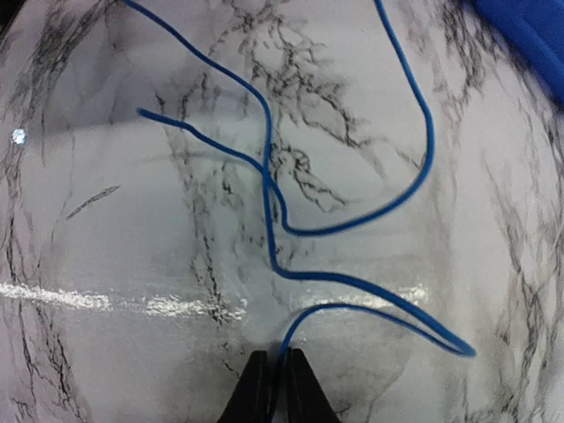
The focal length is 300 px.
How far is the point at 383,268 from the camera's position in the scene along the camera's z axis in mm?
103

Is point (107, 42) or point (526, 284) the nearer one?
point (526, 284)

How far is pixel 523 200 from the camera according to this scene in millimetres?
109

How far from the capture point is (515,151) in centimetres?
11.4

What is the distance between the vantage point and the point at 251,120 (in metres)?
0.116

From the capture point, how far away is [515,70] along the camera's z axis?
0.414 ft

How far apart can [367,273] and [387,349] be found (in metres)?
0.029

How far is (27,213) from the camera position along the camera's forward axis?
0.108 m

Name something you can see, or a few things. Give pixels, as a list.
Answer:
- blue cable (429, 132)

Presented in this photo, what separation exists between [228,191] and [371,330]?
0.072 metres

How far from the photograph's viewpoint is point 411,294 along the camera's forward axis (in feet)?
0.331

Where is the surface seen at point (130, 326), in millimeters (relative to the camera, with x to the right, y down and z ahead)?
(-53, 43, 98)

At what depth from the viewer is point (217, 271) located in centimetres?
10.3

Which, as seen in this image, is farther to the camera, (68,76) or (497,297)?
(68,76)

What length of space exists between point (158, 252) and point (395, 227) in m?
0.087

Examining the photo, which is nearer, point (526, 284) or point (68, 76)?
point (526, 284)

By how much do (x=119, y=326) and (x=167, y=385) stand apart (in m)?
0.028

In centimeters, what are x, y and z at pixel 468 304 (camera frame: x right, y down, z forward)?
(7.6, 3.7, 9.9)
